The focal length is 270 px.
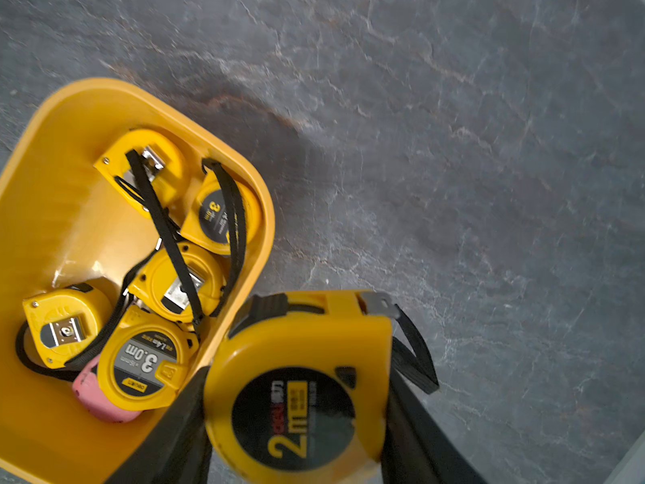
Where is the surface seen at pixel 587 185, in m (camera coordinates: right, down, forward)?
(0.257, -0.052, 0.293)

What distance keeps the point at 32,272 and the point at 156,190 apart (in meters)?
0.119

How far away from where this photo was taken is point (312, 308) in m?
0.092

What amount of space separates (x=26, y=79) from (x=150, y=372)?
0.248 m

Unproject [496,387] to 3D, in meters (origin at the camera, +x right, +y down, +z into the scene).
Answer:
(0.170, 0.134, 0.292)

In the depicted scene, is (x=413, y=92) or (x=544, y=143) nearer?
(x=413, y=92)

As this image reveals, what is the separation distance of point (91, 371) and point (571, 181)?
463mm

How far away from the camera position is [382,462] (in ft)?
0.293

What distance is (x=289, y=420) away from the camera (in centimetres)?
8.9

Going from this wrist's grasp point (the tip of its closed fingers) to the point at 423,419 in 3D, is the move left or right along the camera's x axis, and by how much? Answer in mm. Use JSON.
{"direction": "right", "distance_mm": 36}

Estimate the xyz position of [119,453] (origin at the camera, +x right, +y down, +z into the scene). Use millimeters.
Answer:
(-161, 156, 201)

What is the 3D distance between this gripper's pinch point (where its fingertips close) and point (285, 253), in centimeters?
15.7

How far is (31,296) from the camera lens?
0.648ft

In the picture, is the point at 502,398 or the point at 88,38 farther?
the point at 502,398

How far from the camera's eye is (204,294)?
8.00 inches

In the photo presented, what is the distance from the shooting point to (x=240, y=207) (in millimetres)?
203

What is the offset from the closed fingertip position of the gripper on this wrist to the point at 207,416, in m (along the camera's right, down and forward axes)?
(-0.028, 0.004, -0.011)

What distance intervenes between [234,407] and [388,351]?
0.170 ft

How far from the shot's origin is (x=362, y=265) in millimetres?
259

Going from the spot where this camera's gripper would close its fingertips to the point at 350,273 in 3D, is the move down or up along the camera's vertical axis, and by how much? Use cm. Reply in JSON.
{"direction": "up", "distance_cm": 2.2}

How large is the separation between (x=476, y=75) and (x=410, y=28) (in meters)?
0.074

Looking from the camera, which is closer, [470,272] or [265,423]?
[265,423]

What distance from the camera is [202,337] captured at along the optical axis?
0.691 feet

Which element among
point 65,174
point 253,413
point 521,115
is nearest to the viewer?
point 253,413

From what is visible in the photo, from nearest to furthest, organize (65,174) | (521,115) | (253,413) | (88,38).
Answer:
(253,413) < (65,174) < (88,38) < (521,115)

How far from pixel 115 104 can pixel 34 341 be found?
20.0 centimetres

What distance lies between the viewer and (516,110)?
0.899 ft
